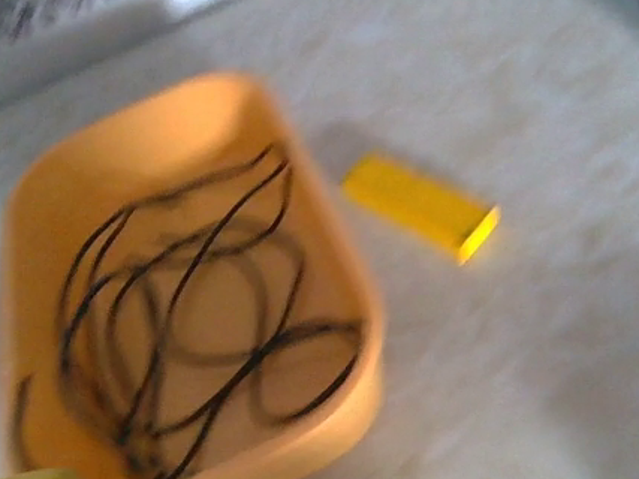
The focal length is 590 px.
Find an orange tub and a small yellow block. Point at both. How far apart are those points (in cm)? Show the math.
Orange tub: pixel (253, 466), depth ≈ 21.0 cm
Small yellow block: pixel (421, 205), depth ≈ 32.1 cm
Gap in the image plane ≈ 12.8 cm
Depth gap = 32.1 − 21.0 = 11.1 cm
Straight-line distance = √(gap in the image plane² + depth gap²) = √(12.8² + 11.1²) = 16.9 cm
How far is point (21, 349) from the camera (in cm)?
26.9
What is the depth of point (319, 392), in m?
0.285
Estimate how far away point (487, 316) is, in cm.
29.1
